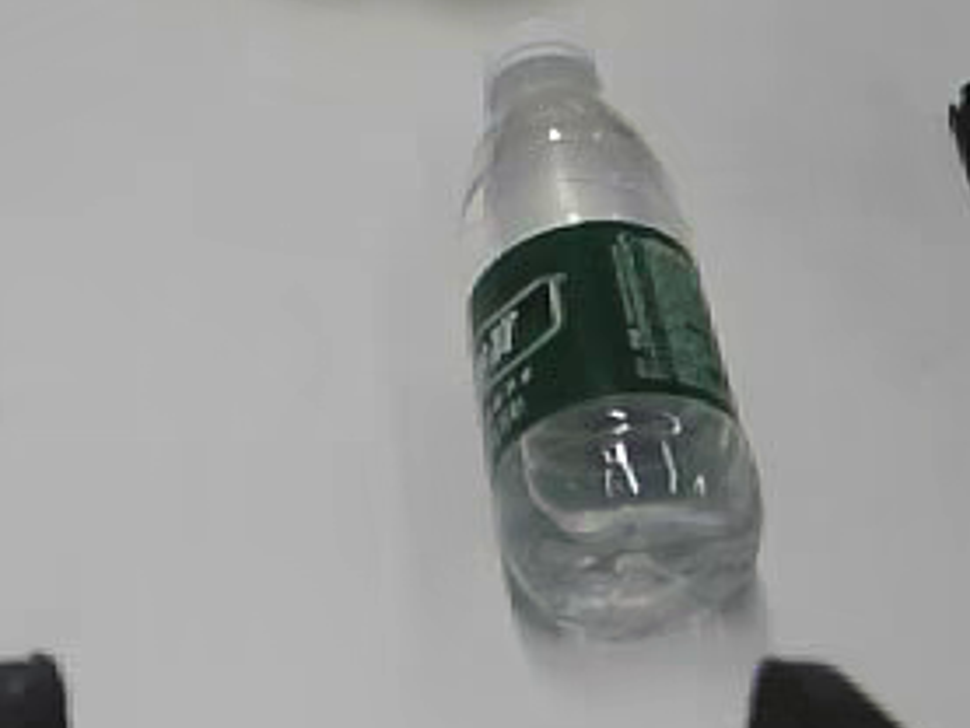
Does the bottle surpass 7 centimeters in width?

nope

